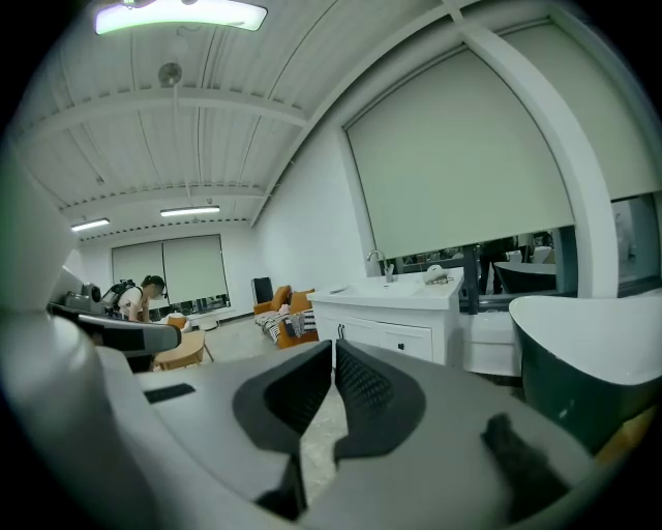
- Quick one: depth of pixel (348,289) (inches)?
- 50 in
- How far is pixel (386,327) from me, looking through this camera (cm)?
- 75 cm
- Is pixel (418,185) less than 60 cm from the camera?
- no
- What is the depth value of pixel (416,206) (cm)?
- 114 cm
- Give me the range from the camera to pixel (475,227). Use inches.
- 33 in
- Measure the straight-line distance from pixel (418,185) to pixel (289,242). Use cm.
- 217 cm
